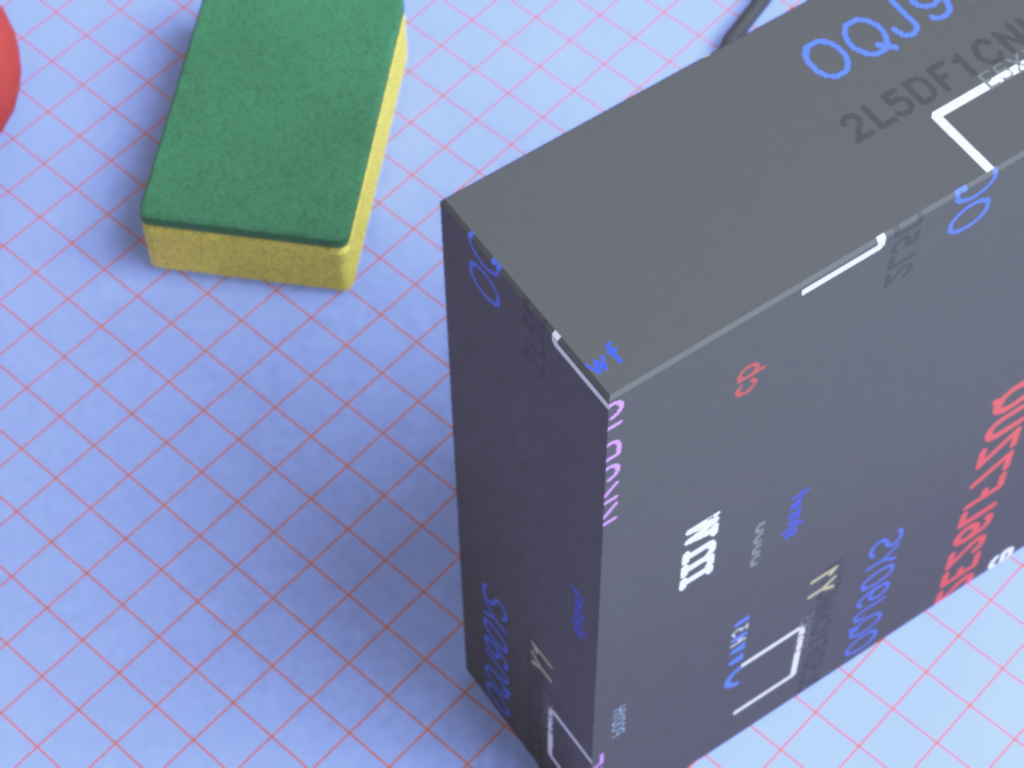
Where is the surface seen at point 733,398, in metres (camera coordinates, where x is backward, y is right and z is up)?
(-0.490, 0.046, -0.003)

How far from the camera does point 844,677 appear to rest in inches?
26.06

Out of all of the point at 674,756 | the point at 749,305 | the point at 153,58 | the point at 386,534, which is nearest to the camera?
the point at 749,305

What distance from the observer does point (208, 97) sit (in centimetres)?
74.0

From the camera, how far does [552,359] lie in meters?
0.473

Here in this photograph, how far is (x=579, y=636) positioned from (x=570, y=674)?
2.5 centimetres

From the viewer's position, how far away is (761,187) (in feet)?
1.586

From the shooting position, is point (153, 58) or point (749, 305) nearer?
point (749, 305)

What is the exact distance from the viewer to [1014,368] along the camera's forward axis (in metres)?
0.574

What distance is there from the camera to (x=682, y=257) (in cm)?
47.4

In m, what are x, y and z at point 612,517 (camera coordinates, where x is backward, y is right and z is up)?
(-0.497, 0.021, -0.028)

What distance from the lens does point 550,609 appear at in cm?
56.2

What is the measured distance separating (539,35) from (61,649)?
263 millimetres

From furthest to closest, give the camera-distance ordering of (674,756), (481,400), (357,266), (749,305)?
(357,266) > (674,756) > (481,400) > (749,305)

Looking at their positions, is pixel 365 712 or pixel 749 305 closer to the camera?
pixel 749 305

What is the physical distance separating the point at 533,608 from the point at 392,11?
0.840ft

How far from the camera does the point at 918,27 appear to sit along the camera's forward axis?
19.93 inches

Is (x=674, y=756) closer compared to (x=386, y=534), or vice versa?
(x=674, y=756)

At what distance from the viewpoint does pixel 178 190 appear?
2.363 ft

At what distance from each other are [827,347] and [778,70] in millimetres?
59

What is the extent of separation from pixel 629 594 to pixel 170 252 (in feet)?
0.826

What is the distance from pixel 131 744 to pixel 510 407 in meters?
0.199

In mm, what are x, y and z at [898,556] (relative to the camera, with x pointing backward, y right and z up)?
(-624, 101, -45)
